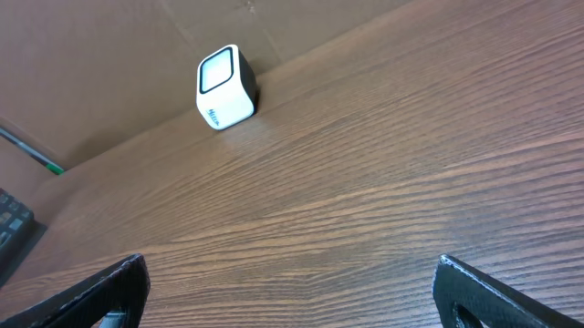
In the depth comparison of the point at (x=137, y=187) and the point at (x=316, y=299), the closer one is the point at (x=316, y=299).
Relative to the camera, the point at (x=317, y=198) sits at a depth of 29.1 centimetres.
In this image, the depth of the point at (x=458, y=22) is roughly 37.6 centimetres.
